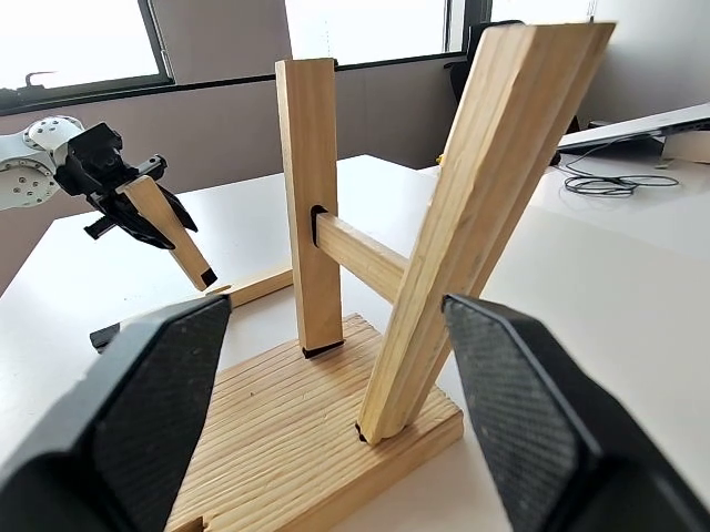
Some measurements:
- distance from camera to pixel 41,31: 110.8 cm.
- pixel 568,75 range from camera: 9.7 cm.
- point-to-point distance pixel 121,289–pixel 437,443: 44.1 cm.
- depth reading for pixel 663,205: 51.5 cm.
